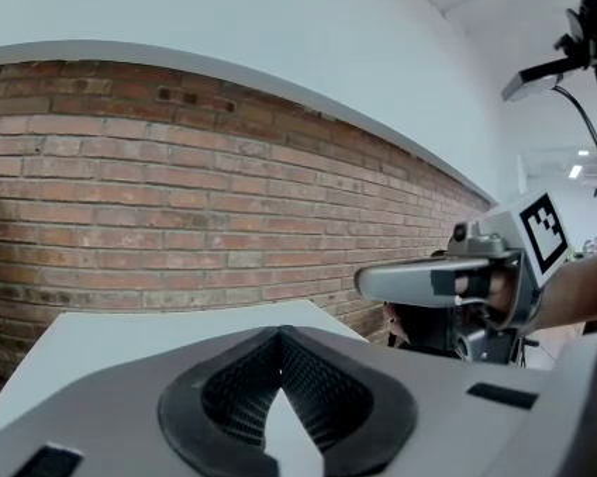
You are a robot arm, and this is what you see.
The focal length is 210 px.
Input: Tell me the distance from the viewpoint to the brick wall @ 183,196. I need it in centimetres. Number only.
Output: 50.9
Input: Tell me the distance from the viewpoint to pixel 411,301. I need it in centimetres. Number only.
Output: 15.1
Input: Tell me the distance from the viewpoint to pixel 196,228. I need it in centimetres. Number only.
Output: 53.9
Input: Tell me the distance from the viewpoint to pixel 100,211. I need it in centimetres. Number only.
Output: 39.7
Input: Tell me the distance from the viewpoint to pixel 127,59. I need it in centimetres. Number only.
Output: 31.9
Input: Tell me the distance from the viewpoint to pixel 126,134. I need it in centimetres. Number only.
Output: 40.1
